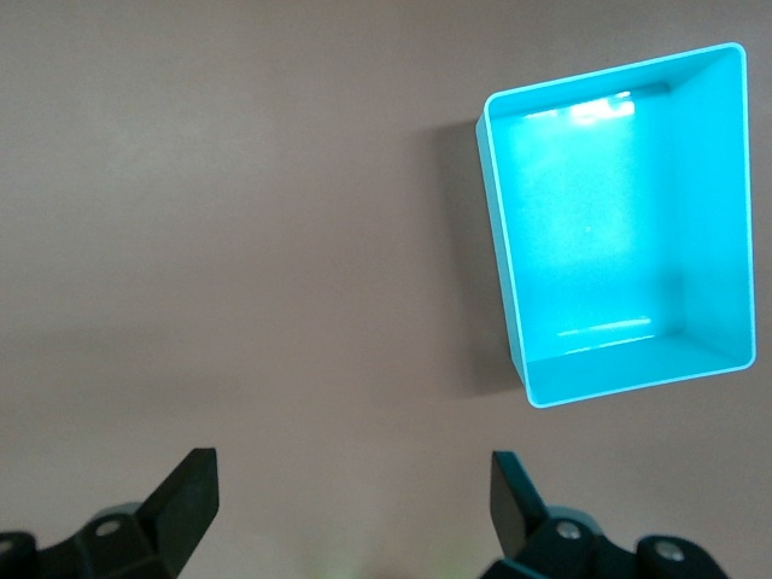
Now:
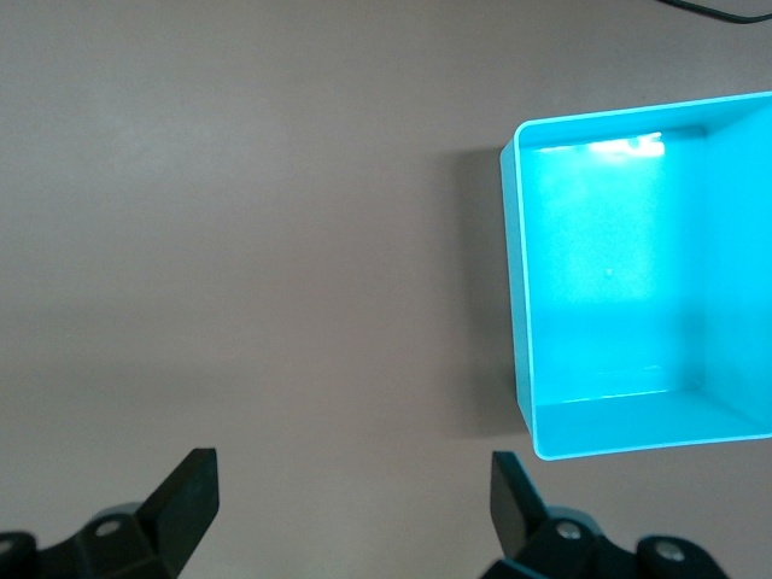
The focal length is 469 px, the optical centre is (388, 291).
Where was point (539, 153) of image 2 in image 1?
[511, 122]
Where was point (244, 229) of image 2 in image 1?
[240, 220]
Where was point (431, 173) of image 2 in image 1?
[411, 150]
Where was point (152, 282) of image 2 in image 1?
[159, 277]
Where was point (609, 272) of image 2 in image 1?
[588, 229]
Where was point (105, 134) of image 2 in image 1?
[101, 141]
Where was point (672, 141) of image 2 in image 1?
[639, 100]
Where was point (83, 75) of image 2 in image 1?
[75, 86]
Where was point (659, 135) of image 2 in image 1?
[628, 94]
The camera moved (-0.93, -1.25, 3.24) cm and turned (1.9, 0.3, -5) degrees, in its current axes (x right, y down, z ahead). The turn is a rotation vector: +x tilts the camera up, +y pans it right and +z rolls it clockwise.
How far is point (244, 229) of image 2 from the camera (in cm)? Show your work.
In image 1: (240, 220)
Lens distortion: small
With the camera's turn undone = (240, 220) rotated by (-1.9, -0.3, 5) degrees = (244, 223)
Disparity in y = 223 - 229 = -6 px, too small to triangulate
Depth by eye ≈ 52.1 cm
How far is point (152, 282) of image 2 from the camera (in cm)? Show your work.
In image 1: (159, 277)
Lens distortion: small
With the camera's turn undone = (159, 277) rotated by (-1.9, -0.3, 5) degrees = (158, 272)
Disparity in y = 272 - 282 = -10 px
Pixels from centre = 272 - 291 = -19 px
Depth = (focal length × move down - pixels from centre × move ahead) / disparity = (469 × (-1.25) - (-19) × 3.24) / (-10) = (-586.25 - (-61.56)) / (-10) = -524.69 / (-10) = 52.5 cm
